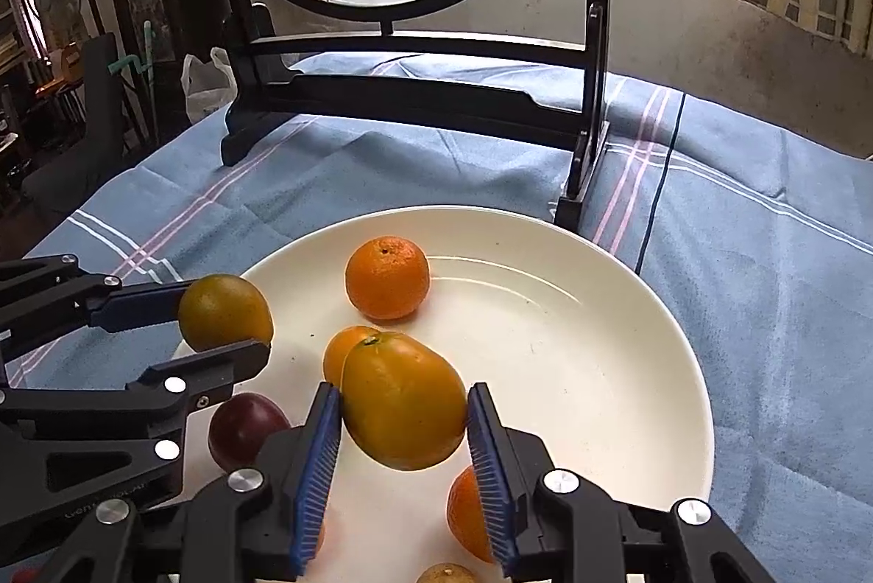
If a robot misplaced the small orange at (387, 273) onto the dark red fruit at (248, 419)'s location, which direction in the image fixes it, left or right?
right

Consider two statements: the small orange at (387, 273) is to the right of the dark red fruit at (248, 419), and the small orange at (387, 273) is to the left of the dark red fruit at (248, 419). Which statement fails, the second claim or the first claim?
the second claim

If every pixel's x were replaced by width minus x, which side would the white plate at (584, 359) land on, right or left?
left

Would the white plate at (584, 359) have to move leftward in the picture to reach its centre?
yes

